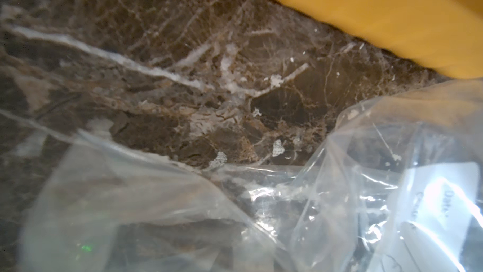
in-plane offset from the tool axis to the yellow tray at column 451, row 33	94 millimetres to the right, 99 millimetres up
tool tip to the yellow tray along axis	37 millimetres
